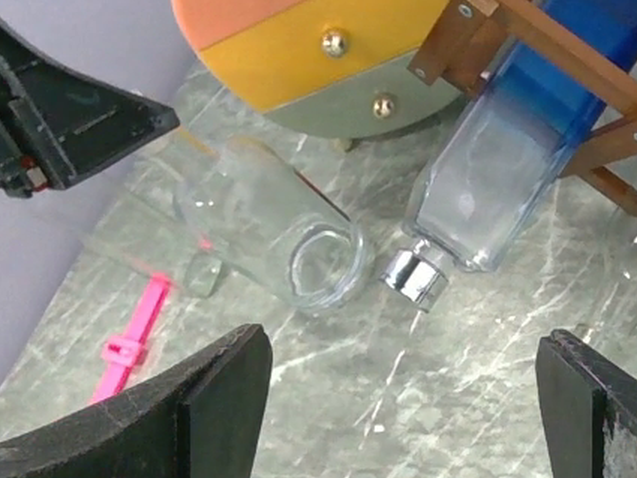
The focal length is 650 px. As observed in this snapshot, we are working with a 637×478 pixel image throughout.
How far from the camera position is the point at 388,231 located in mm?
574

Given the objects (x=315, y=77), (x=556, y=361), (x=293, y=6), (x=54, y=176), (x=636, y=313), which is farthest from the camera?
(x=315, y=77)

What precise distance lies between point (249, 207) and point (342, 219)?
93 millimetres

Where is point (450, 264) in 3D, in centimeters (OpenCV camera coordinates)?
(7.0, 1.3, 33.8)

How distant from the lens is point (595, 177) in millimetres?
382

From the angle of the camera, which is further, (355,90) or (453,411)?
(355,90)

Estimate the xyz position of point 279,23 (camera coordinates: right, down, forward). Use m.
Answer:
(-0.027, -0.163, 0.510)

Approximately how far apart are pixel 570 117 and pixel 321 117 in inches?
11.51

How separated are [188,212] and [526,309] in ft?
0.847

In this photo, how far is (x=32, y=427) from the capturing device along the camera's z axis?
0.744m

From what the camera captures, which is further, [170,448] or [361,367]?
[361,367]

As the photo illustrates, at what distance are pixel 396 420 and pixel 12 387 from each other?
1.697 feet

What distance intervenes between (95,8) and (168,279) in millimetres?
367

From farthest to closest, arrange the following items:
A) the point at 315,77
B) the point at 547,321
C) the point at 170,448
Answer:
the point at 315,77 → the point at 547,321 → the point at 170,448

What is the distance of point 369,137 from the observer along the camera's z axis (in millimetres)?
646

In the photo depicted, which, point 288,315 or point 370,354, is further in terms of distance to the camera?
point 288,315

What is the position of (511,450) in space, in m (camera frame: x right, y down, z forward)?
(0.129, 0.142, 0.417)

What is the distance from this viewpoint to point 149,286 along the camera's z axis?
0.736 m

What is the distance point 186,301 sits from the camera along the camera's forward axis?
0.691m

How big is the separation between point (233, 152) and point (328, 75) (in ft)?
0.396

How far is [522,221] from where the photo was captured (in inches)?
13.06

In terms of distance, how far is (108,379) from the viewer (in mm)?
691

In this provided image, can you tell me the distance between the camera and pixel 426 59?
38.4 cm
